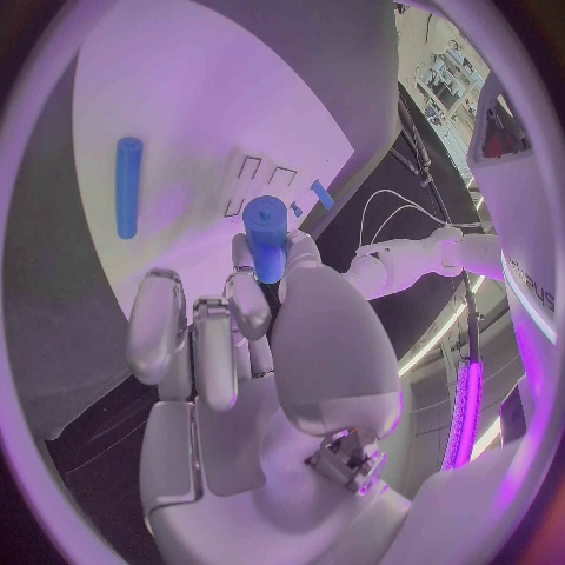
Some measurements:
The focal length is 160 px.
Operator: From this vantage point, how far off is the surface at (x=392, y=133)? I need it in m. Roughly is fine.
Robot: 0.34 meters
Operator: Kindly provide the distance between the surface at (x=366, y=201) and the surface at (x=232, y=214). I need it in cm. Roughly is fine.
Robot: 70 centimeters
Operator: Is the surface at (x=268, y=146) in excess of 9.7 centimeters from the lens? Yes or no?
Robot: yes
